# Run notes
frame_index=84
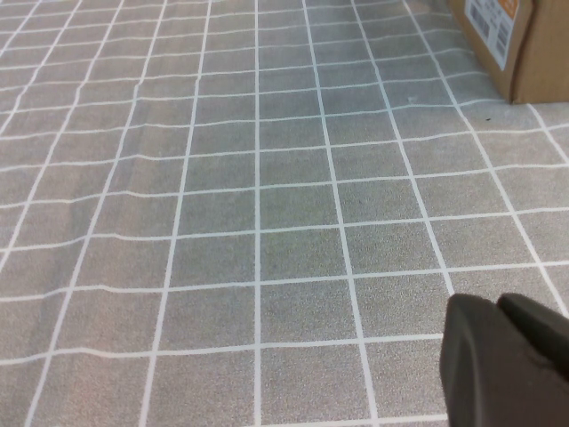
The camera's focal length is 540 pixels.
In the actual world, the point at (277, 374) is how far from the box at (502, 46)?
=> 11.2 in
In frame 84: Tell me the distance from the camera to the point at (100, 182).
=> 13.8 in
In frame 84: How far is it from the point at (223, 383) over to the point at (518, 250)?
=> 6.5 in
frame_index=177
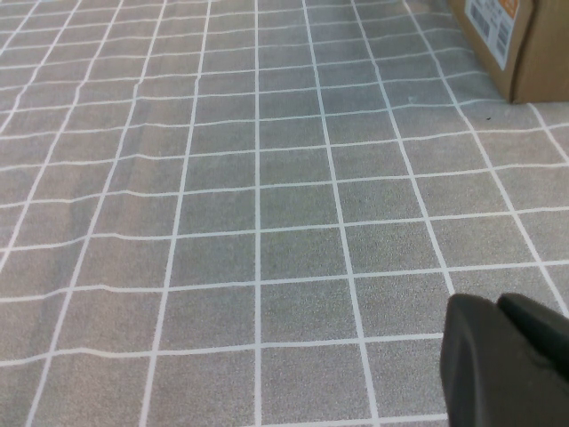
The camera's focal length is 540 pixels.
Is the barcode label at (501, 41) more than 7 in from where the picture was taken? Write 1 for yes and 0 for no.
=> 1
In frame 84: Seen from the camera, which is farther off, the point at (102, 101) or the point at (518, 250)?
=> the point at (102, 101)
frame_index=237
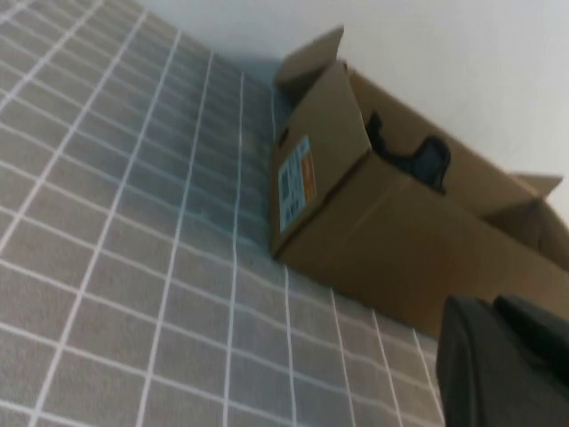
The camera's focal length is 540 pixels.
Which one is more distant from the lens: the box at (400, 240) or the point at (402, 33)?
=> the point at (402, 33)
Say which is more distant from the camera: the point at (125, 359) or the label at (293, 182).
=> the label at (293, 182)
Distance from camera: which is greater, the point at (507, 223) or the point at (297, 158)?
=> the point at (507, 223)
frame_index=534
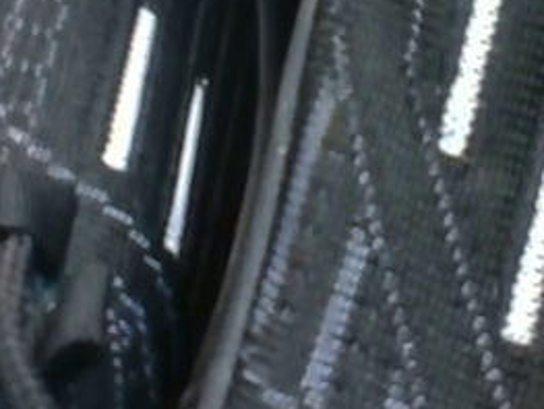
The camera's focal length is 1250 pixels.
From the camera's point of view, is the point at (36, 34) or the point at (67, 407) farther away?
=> the point at (36, 34)
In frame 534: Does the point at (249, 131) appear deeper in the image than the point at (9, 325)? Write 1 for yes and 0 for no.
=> 1
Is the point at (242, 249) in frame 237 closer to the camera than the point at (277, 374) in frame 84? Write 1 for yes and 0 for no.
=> 0
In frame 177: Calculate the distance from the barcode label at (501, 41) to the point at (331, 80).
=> 4.9 in
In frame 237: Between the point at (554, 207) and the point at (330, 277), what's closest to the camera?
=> the point at (330, 277)
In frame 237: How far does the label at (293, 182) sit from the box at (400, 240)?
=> 4.3 in
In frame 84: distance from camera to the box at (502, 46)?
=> 15.0 in
